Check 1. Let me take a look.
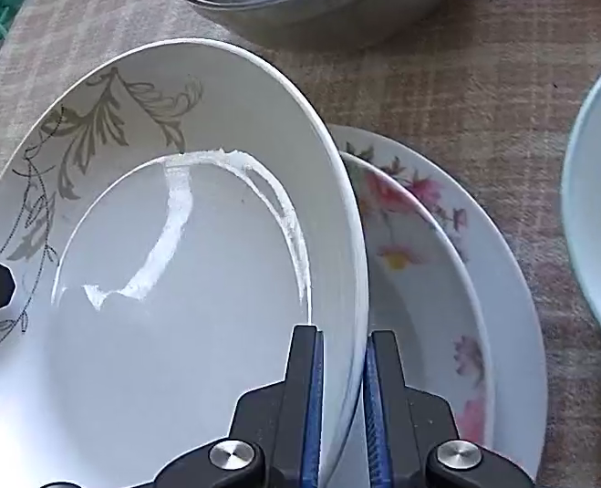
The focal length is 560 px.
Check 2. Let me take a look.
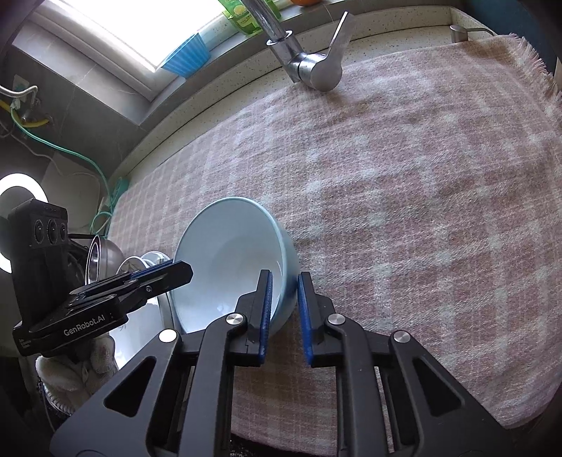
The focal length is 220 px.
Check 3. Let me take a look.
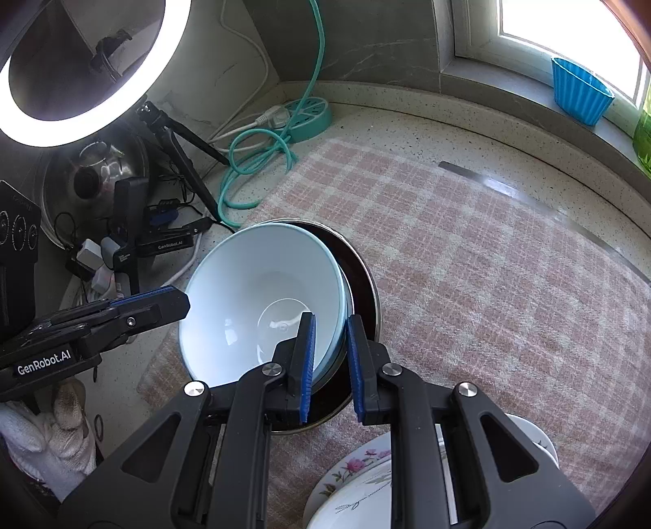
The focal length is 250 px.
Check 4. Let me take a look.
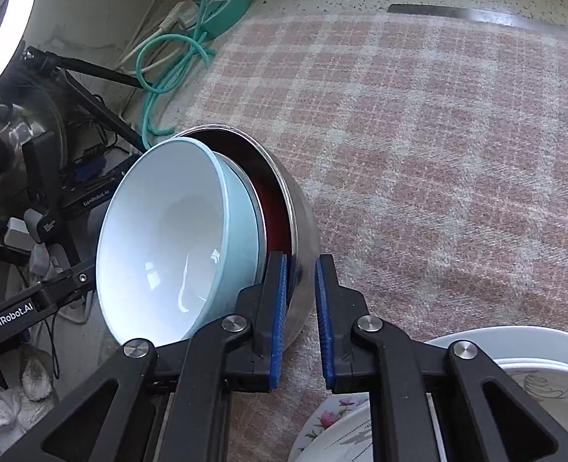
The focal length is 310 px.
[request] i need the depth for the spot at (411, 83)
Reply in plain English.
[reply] It's roughly 0.185 m from the lens.
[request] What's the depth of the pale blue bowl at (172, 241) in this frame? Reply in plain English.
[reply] 0.172 m, roughly.
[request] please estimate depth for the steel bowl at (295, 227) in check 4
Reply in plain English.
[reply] Roughly 0.126 m.
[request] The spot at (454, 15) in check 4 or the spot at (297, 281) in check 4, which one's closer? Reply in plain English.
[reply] The spot at (297, 281) in check 4, it seems.
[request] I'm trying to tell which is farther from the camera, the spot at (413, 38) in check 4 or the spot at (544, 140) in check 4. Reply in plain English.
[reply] My answer is the spot at (413, 38) in check 4.
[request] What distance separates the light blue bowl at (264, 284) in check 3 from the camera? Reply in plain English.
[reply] Estimated at 0.167 m.
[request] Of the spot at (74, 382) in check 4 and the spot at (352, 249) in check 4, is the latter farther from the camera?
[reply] No.
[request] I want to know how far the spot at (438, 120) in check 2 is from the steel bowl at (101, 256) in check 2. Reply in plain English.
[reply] The distance is about 0.486 m.
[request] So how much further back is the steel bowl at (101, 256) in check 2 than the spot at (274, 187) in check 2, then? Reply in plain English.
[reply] Around 0.056 m, I think.
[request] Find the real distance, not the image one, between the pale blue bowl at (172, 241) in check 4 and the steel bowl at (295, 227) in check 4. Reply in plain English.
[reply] It comes to 0.083 m.
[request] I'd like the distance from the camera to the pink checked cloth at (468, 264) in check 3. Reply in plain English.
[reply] Its depth is about 0.196 m.
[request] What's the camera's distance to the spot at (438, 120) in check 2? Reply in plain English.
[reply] Its depth is about 0.145 m.
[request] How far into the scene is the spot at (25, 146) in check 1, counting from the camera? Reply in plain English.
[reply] Somewhere near 0.206 m.
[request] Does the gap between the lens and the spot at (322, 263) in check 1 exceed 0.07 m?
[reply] Yes.
